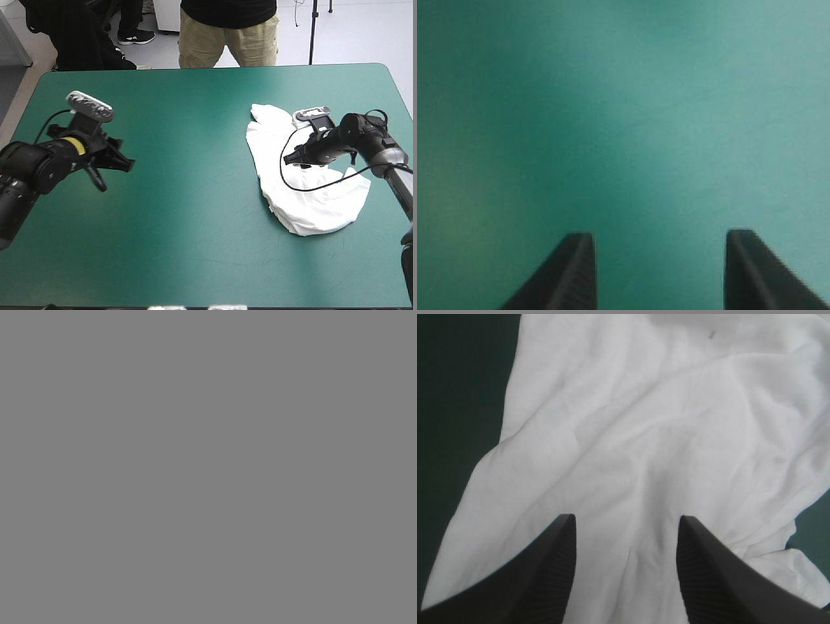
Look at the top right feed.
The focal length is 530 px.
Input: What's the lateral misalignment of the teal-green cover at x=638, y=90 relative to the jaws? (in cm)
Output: 1.2 cm left.
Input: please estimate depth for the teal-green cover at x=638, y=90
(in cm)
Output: 40.2 cm.
